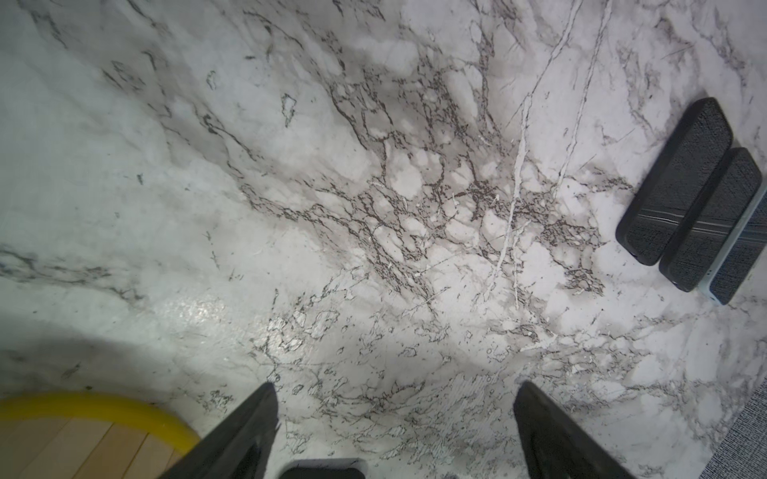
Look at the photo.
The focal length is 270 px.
Prompt: How much do the fingers need to go left or right to get in line with the black phone case near (699, 142), in inches?
Response: 12.1 inches right

Prompt: The black phone case near (699, 142) - up or down from the gripper's centerline in the wrist image?
Response: Up

Prompt: What is the remaining forward travel for the fingers to reach the black phone case near (699, 142), in inches?
Response: 8.5 inches

